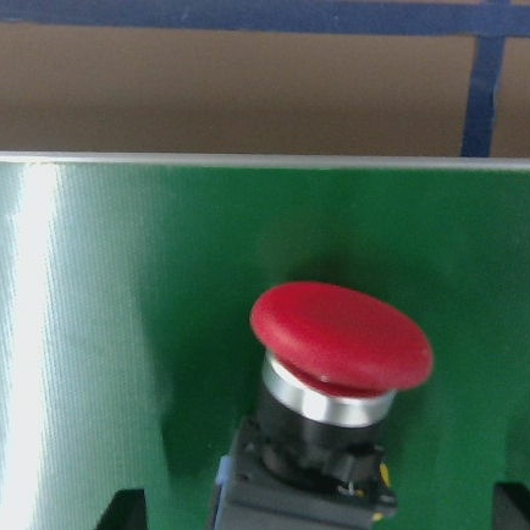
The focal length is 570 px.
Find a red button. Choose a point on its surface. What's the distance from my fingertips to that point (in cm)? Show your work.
Where the fingertips would meet: at (315, 497), depth ≈ 16.0 cm
Red button: at (337, 336), depth ≈ 12.1 cm
Ahead = object depth - fingertip depth = 12.1 - 16.0 = -3.9 cm
Right of the fingertips ≈ 0.2 cm
Down from the fingertips ≈ -4.8 cm
Total distance = √(ahead² + right² + down²) = √((-3.9)² + 0.2² + (-4.8)²) = 6.2 cm
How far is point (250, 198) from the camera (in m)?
0.13
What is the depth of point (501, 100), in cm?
19.2
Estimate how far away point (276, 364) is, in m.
0.13
